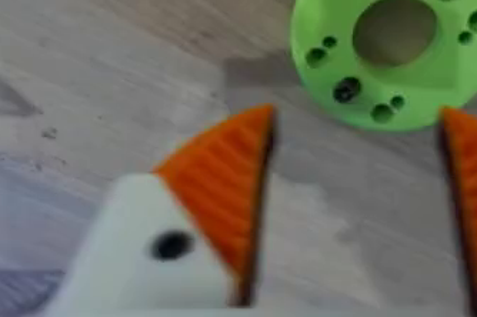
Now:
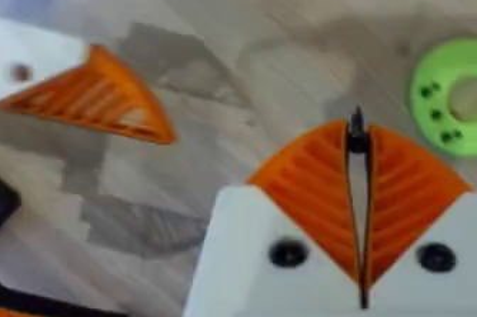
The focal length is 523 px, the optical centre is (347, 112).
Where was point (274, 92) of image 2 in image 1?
[65, 79]
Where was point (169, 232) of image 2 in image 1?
[7, 294]
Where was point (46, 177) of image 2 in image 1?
out of view
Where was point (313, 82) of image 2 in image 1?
[122, 50]
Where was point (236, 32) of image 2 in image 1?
out of view
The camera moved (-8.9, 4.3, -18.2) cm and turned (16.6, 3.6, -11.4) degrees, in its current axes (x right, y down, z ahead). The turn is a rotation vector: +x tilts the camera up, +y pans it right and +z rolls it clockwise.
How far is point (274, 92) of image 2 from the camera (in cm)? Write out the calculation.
Same point in image 1: (65, 79)
Lens distortion: small
Without the rotation = (65, 79) rotated by (-16.6, -3.6, 11.4) degrees = (16, 171)
Parallax in x = 16 − 274 = -258 px
Pixels from centre = 16 − 347 = -331 px
Depth = (focal length × move right − pixels from centre × move ahead) / parallax = (523 × (-8.9) − (-331) × (-18.2)) / (-258) = (-4654.7 − 6024.2) / (-258) = -10678.9 / (-258) = 41.4 cm
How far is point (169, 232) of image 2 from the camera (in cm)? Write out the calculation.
Same point in image 1: (7, 294)
Lens distortion: small
Without the rotation = (7, 294) rotated by (-16.6, -3.6, 11.4) degrees = (-149, 408)
Parallax in x = -149 − 169 = -318 px
Pixels from centre = -149 − 347 = -496 px
Depth = (focal length × move right − pixels from centre × move ahead) / parallax = (523 × (-8.9) − (-496) × (-18.2)) / (-318) = (-4654.7 − 9027.2) / (-318) = -13681.9 / (-318) = 43.0 cm
